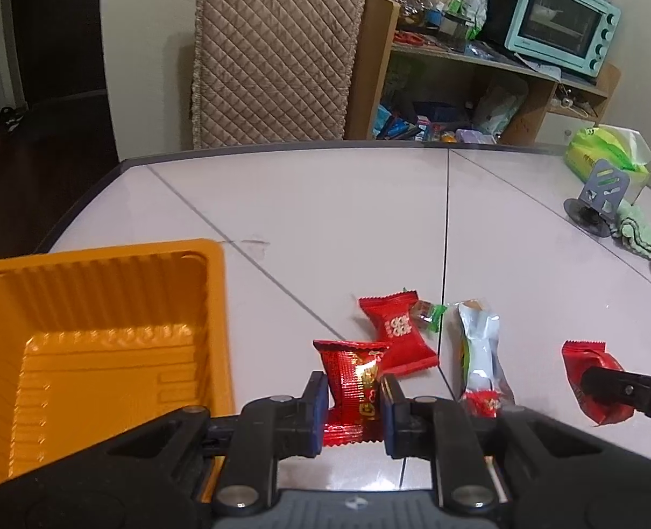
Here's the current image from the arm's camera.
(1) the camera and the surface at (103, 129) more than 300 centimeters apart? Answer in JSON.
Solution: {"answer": false}
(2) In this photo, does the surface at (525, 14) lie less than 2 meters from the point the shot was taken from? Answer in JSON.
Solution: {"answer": true}
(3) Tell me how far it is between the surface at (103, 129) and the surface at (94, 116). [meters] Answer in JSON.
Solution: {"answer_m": 0.234}
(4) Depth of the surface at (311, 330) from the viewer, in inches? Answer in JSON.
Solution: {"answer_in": 12.9}
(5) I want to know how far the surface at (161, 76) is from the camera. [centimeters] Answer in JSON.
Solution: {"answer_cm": 113.2}
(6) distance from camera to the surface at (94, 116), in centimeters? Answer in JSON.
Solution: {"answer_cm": 208.4}
